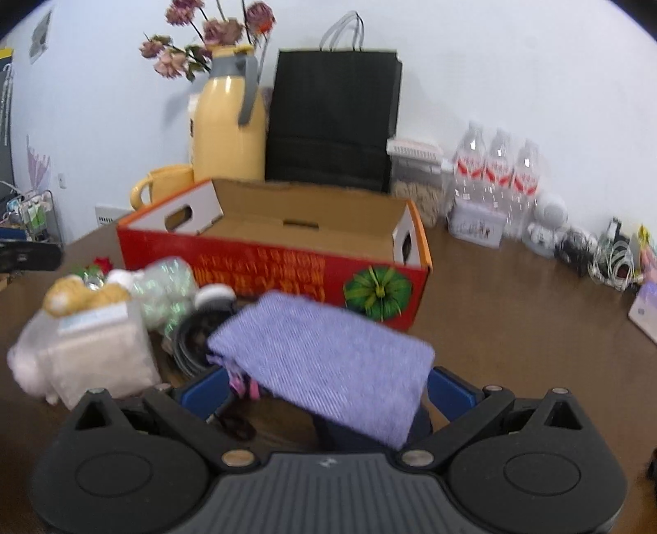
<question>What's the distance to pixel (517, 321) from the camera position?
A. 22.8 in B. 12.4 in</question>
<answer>B. 12.4 in</answer>
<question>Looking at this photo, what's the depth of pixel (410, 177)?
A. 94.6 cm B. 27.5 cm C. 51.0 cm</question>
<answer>C. 51.0 cm</answer>
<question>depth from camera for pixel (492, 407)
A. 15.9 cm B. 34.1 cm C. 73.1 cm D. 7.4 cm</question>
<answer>D. 7.4 cm</answer>
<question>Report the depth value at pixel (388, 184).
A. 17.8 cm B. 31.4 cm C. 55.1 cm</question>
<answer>C. 55.1 cm</answer>
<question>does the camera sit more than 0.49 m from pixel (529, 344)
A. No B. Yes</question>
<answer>A. No</answer>
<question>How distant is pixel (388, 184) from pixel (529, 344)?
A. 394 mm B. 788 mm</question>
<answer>A. 394 mm</answer>
